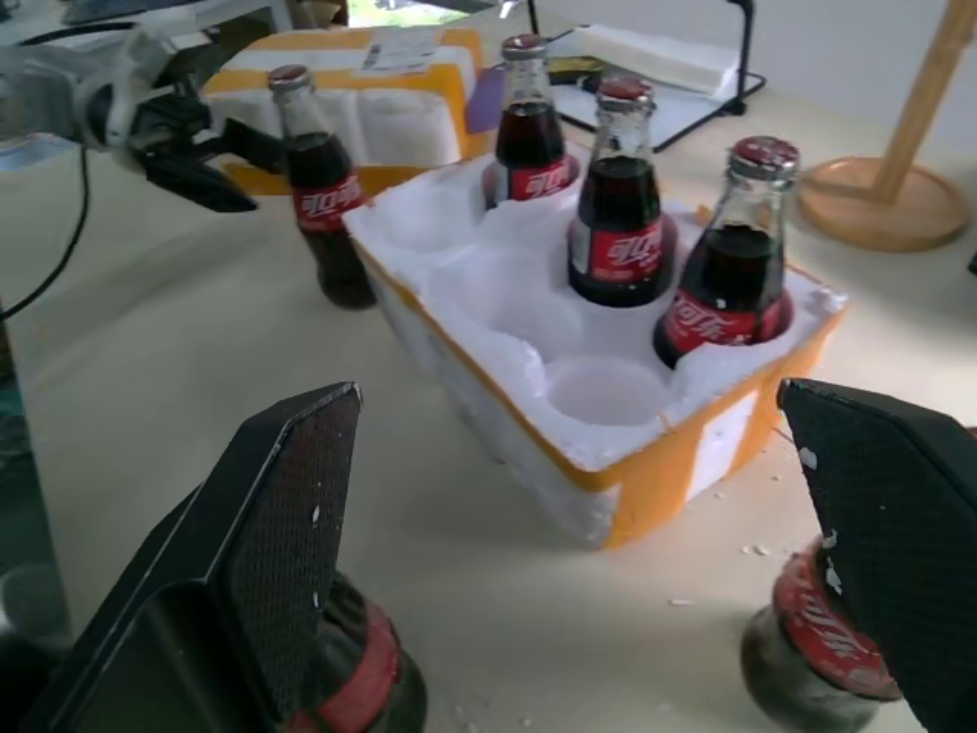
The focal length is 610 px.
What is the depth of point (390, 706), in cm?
23.4
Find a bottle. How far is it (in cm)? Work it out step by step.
Position in the image: (324, 182)
Edges: (298, 64), (351, 309)
Span in pixels = √((351 - 298)² + (309 - 64)²) = 251 px
Physical span ≈ 17.1 cm
Depth = focal length · physical span / span in pixels = 610 · 17.1 / 251 = 41.6 cm
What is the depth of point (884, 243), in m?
0.457
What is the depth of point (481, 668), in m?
0.282
